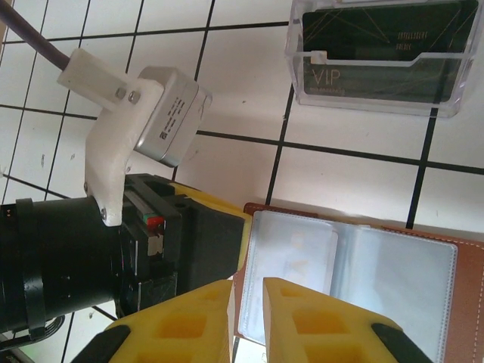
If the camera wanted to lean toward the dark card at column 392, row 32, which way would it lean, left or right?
Right.
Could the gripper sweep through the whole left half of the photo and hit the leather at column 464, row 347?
No.
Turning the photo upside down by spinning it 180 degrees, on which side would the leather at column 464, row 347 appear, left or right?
Left.
